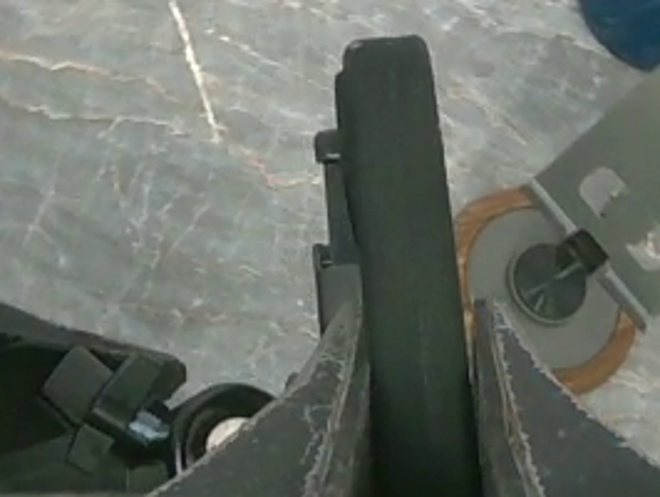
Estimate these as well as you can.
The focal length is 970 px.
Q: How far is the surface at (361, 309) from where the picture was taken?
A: The depth at the surface at (361, 309) is 138mm.
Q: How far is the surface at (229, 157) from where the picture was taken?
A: The depth at the surface at (229, 157) is 403mm.
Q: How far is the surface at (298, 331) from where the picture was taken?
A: The depth at the surface at (298, 331) is 383mm.
